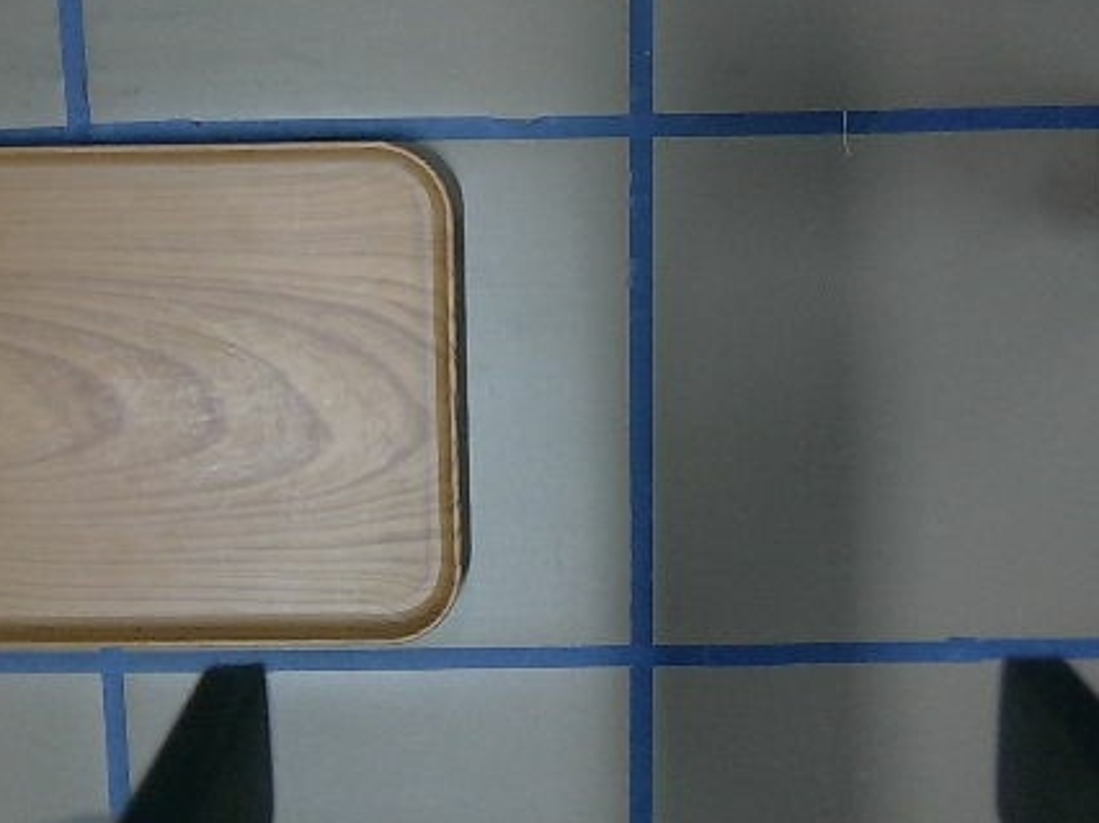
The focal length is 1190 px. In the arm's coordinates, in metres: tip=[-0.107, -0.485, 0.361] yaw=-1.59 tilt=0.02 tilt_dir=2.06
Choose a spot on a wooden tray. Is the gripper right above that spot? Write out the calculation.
Wooden tray: at (89, 396)
Where the gripper would land: (574, 295)
Gap right in the image ≈ -0.215 m
Gap up in the image ≈ -0.043 m
Image right, in the arm's axes = (cos(yaw), sin(yaw)) = (cos(-1.59), sin(-1.59)) = (-0.019, -1.000)
Image up, in the arm's axes = (-sin(yaw), cos(yaw)) = (1.000, -0.019)
Move = gap right · image right + gap up · image up = -0.215 · (-0.019, -1.000) + (-0.043) · (1.000, -0.019) = (-0.039, 0.216) m
Target = tip + move = (-0.107, -0.485) + (-0.039, 0.216) = (-0.146, -0.269) m
Distance to move = √((-0.039)² + 0.216²) = 0.219 m
Lined up (within 0.02 m)? 0.219 ≥ 0.02, so no
